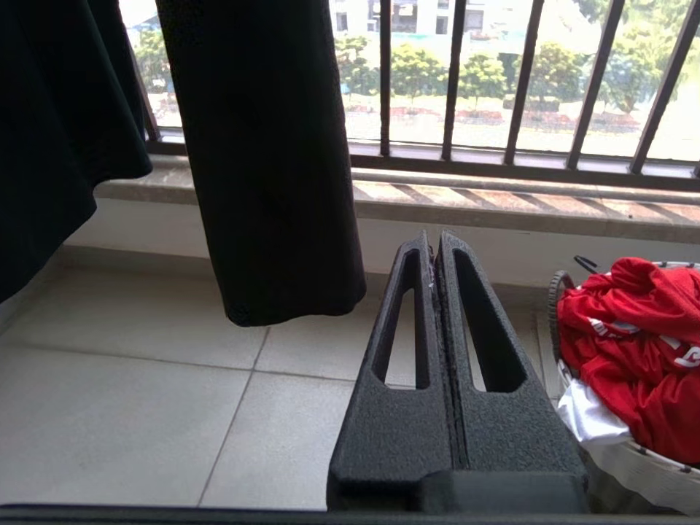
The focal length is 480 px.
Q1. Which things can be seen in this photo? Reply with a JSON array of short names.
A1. ["black gripper", "dark hanging cloth", "metal railing", "tiled floor", "basket", "red clothing", "white cloth", "trees", "building"]

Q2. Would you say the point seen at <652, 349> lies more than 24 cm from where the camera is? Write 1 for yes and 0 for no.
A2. 1

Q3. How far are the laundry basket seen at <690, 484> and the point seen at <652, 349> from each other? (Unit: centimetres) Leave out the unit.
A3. 14.2

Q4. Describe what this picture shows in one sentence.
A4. A black two-fingered gripper points across a tiled balcony floor, with dark cloth hanging on the left, a basket of clothes on the right and trees beyond a railing.

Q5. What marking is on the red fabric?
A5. White printed lettering

